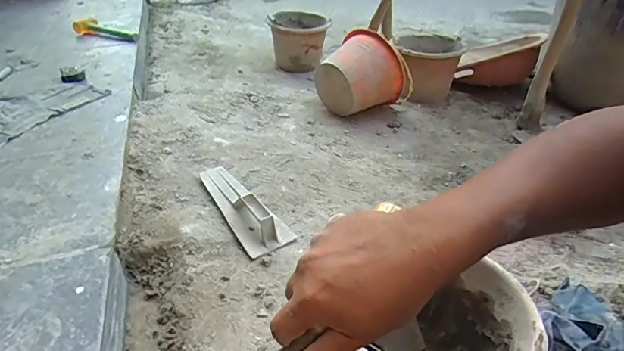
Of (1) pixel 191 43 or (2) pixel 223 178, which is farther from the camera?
(1) pixel 191 43

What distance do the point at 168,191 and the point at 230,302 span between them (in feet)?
1.250

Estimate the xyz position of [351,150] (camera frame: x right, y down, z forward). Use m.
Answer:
(0.117, -0.074, 1.309)

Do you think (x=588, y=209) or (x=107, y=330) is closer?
(x=588, y=209)

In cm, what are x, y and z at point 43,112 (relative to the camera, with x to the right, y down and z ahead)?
(-82.5, -19.4, 134.0)

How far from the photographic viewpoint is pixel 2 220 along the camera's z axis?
93.3 centimetres

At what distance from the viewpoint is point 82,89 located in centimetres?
147.7

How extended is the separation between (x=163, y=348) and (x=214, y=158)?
20.77 inches

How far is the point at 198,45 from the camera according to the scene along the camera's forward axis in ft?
7.285

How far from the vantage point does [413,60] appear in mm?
1488

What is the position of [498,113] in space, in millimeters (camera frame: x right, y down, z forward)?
(661, -219, 1546)

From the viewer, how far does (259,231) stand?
3.116 ft

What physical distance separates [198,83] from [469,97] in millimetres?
1070

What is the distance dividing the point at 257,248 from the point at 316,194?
0.810 feet

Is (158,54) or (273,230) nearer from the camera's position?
(273,230)

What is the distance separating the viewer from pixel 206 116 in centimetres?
144.9

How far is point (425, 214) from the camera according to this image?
0.992 feet

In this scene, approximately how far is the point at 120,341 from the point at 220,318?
0.567 ft

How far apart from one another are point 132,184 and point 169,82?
0.854m

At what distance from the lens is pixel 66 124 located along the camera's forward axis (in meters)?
1.282

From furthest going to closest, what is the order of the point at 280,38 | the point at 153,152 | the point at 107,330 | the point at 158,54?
the point at 158,54 > the point at 280,38 > the point at 153,152 > the point at 107,330

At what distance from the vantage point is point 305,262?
0.302m

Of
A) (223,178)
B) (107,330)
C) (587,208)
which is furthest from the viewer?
(223,178)
